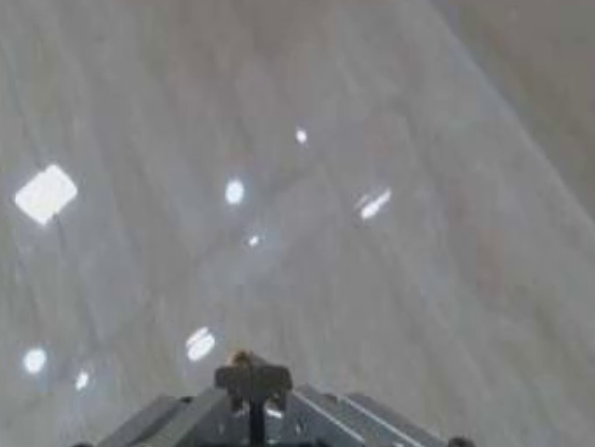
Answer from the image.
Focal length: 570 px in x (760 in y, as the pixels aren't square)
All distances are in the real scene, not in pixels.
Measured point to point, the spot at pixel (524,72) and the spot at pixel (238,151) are thirty-one centimetres apart.
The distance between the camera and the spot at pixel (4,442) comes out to sixty-two centimetres.
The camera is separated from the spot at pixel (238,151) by sixty-eight centimetres.
